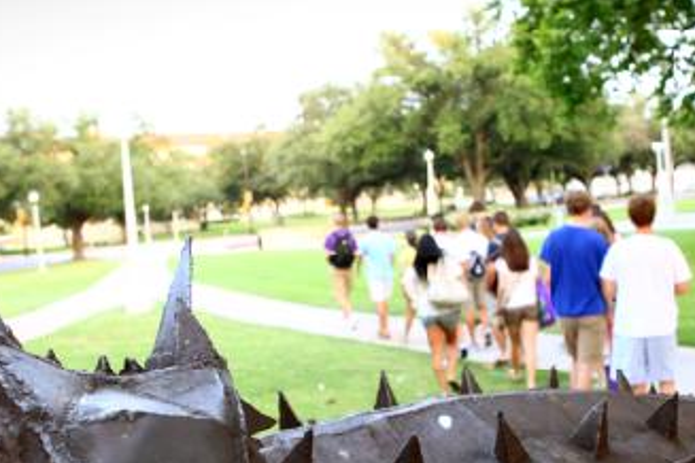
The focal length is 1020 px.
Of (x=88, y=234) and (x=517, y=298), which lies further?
(x=88, y=234)

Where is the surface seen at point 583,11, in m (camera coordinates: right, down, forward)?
(3.73, -3.46, 16.13)

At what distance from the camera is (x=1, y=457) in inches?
72.3

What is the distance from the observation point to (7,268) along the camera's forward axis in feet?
68.9

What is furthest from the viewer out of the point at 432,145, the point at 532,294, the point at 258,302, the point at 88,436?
the point at 432,145

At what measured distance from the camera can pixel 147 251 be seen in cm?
2161

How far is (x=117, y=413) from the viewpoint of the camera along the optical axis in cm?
178

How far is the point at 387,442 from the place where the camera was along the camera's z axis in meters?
2.70

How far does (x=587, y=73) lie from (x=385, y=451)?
682 inches

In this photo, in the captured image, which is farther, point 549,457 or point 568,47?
point 568,47

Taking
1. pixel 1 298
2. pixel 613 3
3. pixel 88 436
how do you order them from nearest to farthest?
pixel 88 436 < pixel 1 298 < pixel 613 3

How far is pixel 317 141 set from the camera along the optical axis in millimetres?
47920

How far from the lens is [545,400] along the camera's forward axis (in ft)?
9.92

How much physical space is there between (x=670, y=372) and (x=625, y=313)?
627 mm

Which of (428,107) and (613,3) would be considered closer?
(613,3)

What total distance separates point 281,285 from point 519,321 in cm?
1282

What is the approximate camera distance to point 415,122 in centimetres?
4524

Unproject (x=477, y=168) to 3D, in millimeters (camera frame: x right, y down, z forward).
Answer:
(5884, -2820, 46081)

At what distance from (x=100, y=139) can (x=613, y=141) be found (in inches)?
1271

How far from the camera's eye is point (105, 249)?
3716cm

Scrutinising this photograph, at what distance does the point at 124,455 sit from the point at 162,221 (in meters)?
60.6

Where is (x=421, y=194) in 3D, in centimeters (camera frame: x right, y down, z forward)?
(378, -186, 5155)

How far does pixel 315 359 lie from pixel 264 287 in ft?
30.3
